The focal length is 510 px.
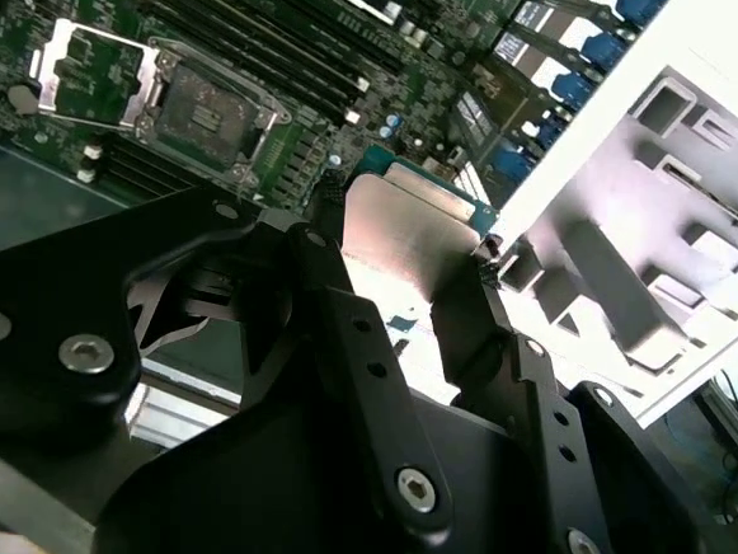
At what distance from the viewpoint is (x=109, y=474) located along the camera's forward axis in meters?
0.061

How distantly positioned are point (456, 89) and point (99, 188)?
27.1 centimetres

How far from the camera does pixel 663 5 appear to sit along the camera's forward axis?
183 millimetres

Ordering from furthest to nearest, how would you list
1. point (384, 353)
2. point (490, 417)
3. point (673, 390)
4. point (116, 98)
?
1. point (673, 390)
2. point (116, 98)
3. point (490, 417)
4. point (384, 353)

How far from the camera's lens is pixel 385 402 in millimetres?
73

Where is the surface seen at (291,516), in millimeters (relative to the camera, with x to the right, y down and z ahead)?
(-9, 29, 60)

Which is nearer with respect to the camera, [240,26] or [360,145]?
[240,26]

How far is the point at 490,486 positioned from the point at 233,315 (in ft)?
0.200

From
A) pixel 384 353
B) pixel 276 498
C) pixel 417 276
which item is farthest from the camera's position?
pixel 417 276

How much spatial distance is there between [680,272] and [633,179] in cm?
10.6

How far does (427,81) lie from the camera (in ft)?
1.114

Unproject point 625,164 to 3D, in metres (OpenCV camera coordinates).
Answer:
(0.196, -0.086, 0.386)

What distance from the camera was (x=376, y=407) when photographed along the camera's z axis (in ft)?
0.232

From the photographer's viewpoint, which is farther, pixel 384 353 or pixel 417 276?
pixel 417 276

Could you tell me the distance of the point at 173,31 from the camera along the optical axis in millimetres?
321

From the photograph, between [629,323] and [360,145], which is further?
[360,145]

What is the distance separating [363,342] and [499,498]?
31 mm

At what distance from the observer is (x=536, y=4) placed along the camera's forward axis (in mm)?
314

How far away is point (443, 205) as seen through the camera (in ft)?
0.469

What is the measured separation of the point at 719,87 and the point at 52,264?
0.432m

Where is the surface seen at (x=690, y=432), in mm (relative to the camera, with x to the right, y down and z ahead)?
(1151, 558, 1802)

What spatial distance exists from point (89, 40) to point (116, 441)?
0.348 m

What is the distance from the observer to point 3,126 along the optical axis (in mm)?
353
